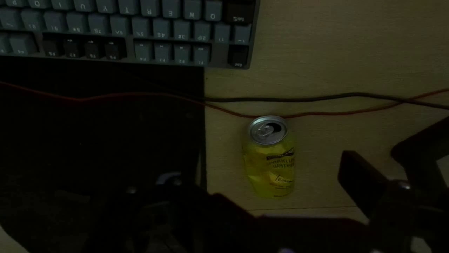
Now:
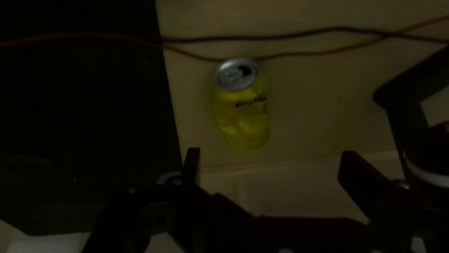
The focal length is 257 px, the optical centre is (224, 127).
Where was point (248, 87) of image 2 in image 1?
[278, 143]
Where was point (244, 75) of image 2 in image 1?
[274, 131]
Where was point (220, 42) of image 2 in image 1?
[254, 102]
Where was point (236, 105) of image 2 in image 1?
[267, 158]
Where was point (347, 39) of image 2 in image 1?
[365, 103]
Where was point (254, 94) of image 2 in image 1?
[283, 149]
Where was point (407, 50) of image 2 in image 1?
[420, 114]
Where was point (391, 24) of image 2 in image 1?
[404, 92]
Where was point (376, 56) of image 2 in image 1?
[392, 118]
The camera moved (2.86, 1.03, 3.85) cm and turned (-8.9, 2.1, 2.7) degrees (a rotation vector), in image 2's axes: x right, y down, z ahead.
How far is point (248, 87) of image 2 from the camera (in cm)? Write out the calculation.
In image 1: (278, 143)
Lens distortion: small
Without the rotation = (278, 143) rotated by (8.9, -2.1, -2.7) degrees = (268, 101)
Shift in x = 268 - 248 = 20 px
Pixels from centre = 268 - 224 = 44 px
Depth = (focal length * move right - pixels from centre * move ahead) / shift = (257 * 2.86 - 44 * 3.85) / 20 = (735.02 - 169.4) / 20 = 565.62 / 20 = 28.3 cm
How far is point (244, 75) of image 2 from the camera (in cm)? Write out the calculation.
In image 1: (274, 131)
Lens distortion: small
Without the rotation = (274, 131) rotated by (8.9, -2.1, -2.7) degrees = (264, 89)
Shift in x = 264 - 244 = 20 px
Pixels from centre = 264 - 224 = 40 px
Depth = (focal length * move right - pixels from centre * move ahead) / shift = (257 * 2.86 - 40 * 3.85) / 20 = (735.02 - 154) / 20 = 581.02 / 20 = 29.1 cm
